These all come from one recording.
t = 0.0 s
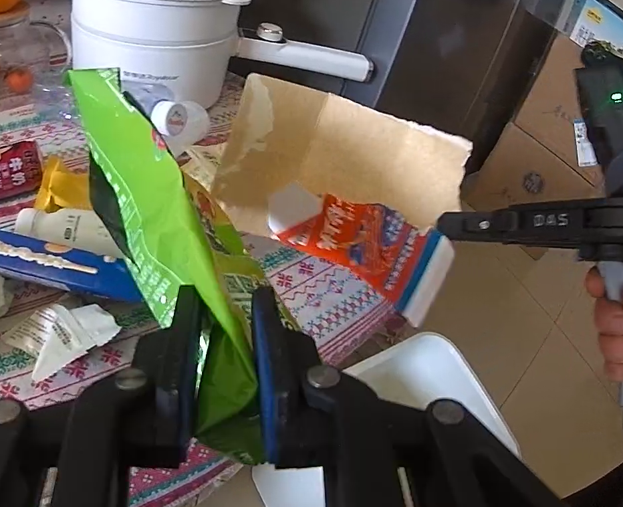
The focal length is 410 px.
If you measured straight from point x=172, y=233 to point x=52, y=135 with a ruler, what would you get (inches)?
~16 in
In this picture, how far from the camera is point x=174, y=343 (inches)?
~4 in
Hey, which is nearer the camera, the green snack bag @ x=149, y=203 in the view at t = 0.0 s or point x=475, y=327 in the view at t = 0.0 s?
the green snack bag @ x=149, y=203 in the view at t = 0.0 s
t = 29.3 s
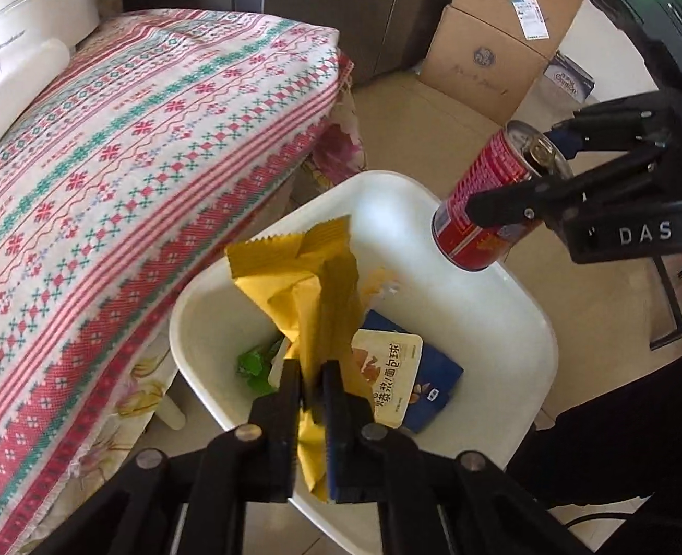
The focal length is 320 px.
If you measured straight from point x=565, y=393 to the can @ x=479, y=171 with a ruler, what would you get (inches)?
~24 in
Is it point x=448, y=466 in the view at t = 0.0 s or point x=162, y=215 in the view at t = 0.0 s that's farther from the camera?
point x=162, y=215 in the view at t = 0.0 s
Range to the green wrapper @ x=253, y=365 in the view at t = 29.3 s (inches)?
~13 in
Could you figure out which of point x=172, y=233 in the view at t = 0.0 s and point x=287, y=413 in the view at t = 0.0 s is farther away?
point x=172, y=233 in the view at t = 0.0 s
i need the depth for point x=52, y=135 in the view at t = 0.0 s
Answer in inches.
~16 in
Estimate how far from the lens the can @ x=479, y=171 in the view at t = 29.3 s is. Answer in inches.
~6 in
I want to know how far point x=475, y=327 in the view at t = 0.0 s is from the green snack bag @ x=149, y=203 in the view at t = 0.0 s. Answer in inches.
~36 in
